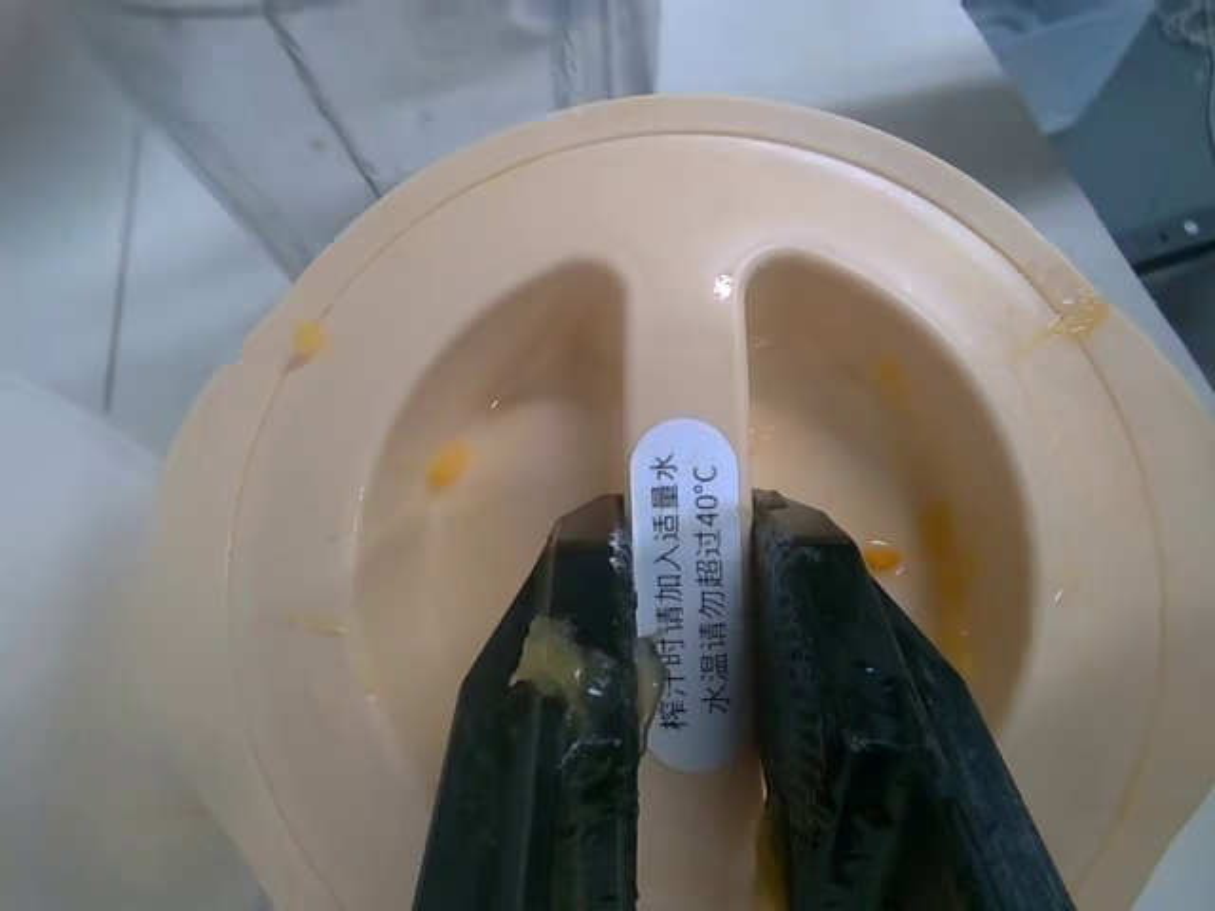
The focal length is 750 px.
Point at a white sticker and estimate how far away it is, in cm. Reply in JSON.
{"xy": [682, 589], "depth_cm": 8.6}
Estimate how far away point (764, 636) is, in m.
0.08
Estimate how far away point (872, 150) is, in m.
0.11
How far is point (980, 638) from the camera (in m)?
0.10
